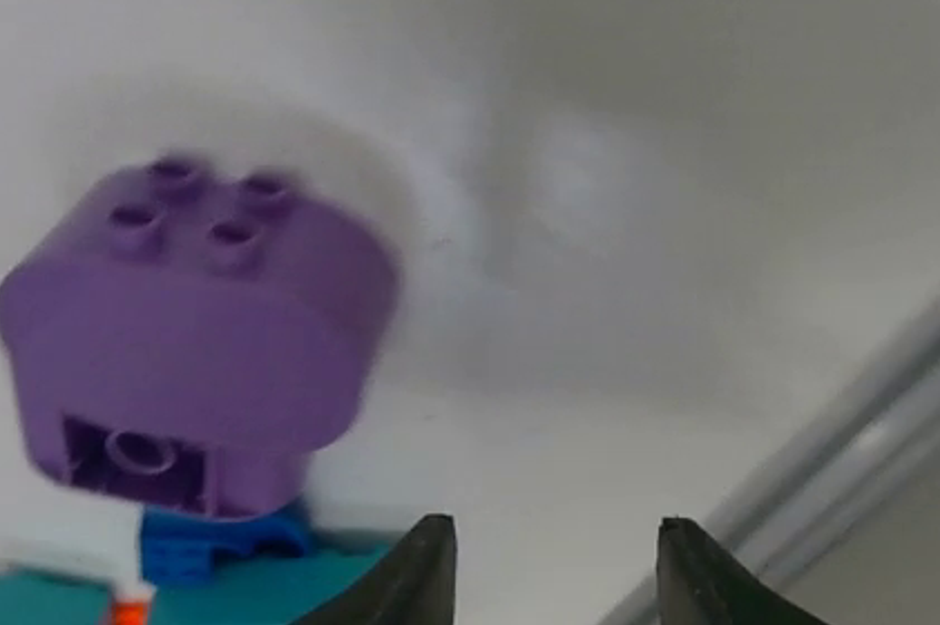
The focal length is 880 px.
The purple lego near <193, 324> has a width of 2.4 in.
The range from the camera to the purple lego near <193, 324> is 5.7 in.
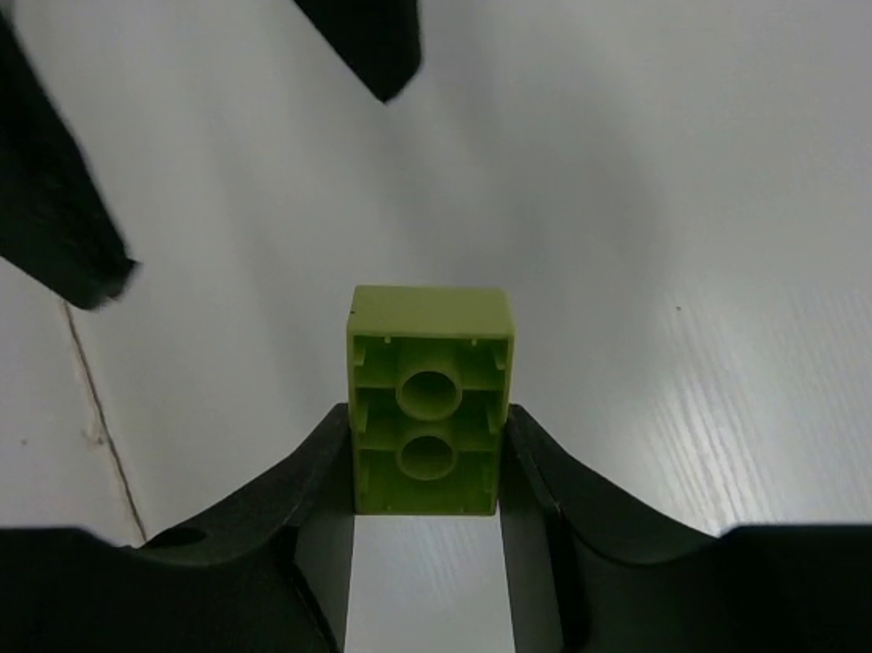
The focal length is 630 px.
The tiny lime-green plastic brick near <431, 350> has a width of 1.2 in.
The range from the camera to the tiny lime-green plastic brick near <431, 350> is 4.6 in.
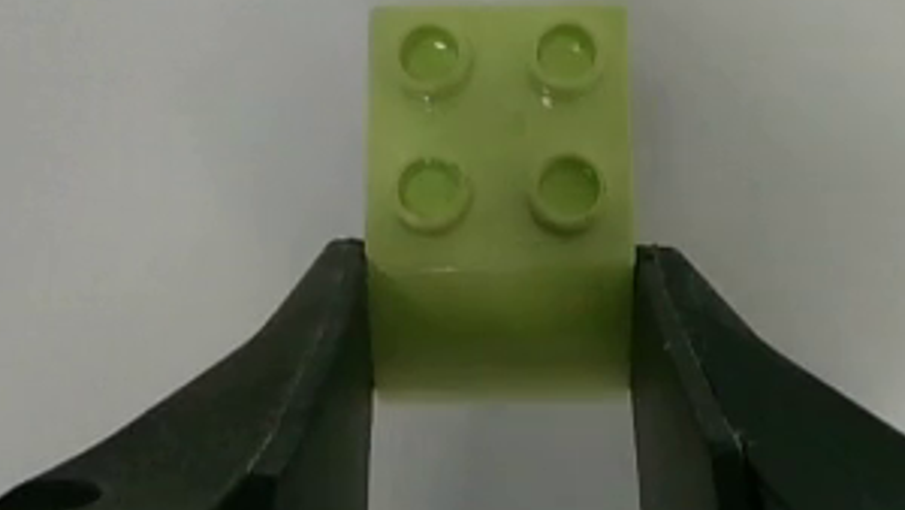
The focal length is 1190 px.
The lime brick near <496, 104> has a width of 1.2 in.
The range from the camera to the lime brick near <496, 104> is 5.5 in.
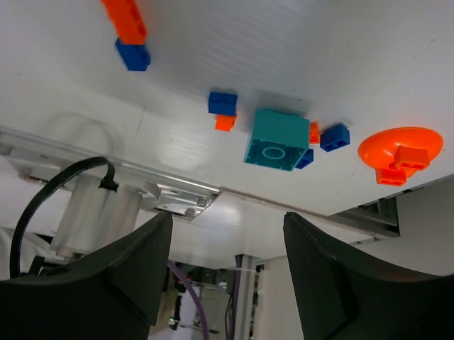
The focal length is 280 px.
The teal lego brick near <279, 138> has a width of 1.2 in.
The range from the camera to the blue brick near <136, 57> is 5.1 in.
